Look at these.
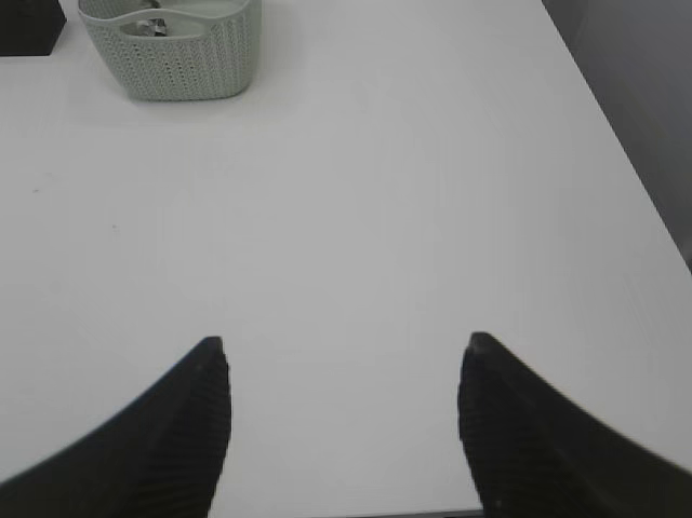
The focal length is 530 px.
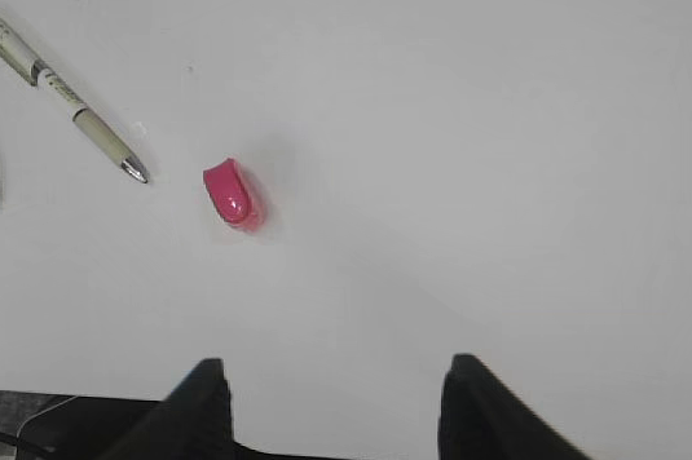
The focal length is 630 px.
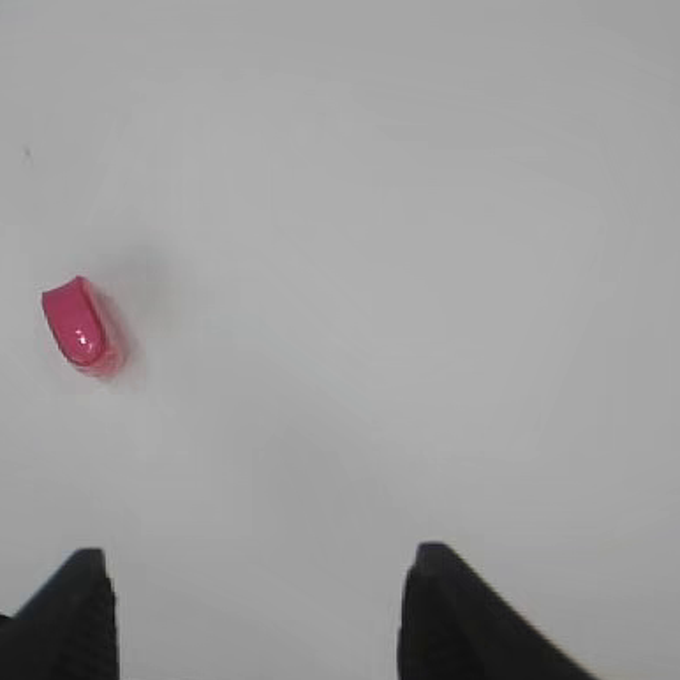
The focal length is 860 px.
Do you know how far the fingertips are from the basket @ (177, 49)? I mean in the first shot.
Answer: Distance is 410 millimeters.
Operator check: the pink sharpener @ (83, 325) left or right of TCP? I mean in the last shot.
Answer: Should be left.
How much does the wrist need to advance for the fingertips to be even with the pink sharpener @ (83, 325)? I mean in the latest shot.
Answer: 211 millimeters.
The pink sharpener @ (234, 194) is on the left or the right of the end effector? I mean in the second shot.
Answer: It's left for the pink sharpener @ (234, 194).
